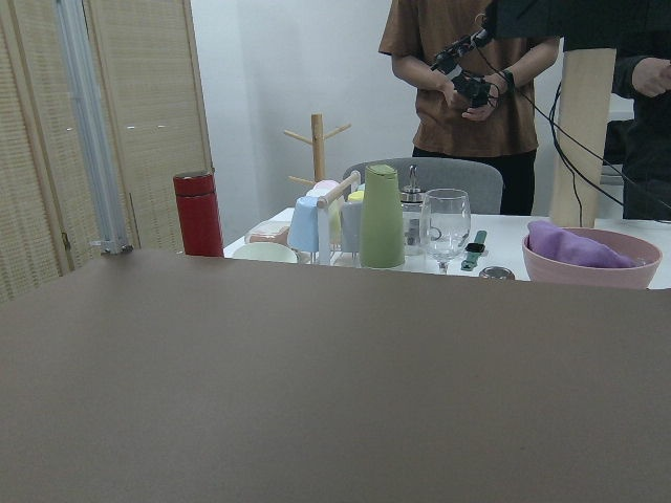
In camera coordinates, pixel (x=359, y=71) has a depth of 2.44 m.
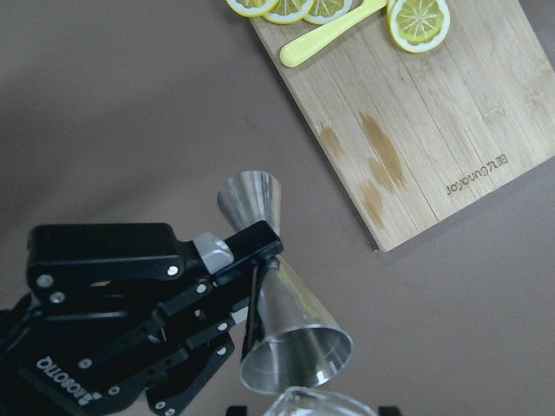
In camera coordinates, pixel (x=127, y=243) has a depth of 0.17 m.
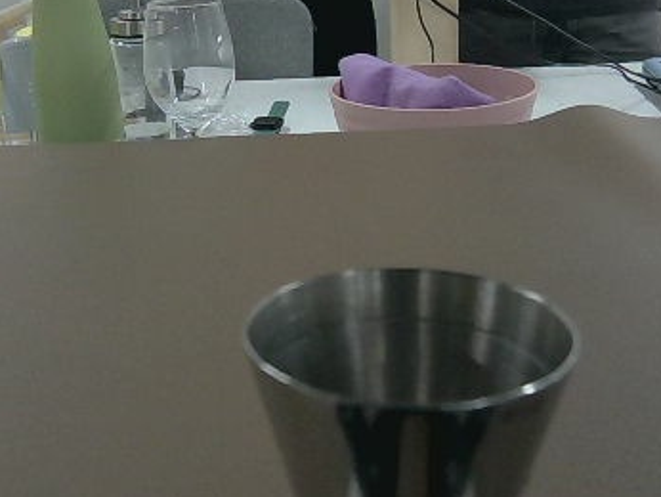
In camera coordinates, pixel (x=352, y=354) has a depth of 0.16 m.
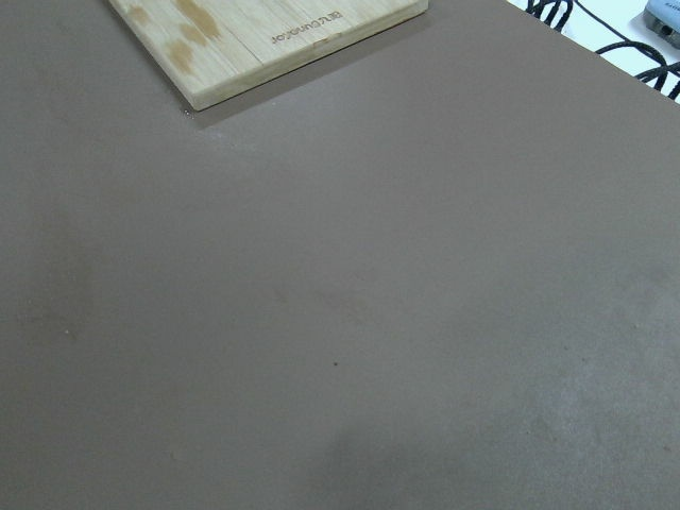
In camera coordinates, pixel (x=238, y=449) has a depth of 0.25 m.
